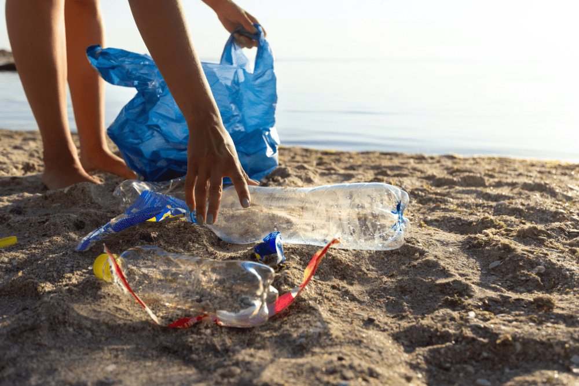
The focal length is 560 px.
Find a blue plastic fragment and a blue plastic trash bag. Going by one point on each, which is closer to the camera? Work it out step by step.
Blue plastic fragment: pixel (137, 216), depth ≈ 70.1 cm
Blue plastic trash bag: pixel (167, 125), depth ≈ 88.3 cm
Compare the depths: 70.1 < 88.3
Closer: blue plastic fragment
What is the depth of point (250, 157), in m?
0.906
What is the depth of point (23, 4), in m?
0.823
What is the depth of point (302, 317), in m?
0.555
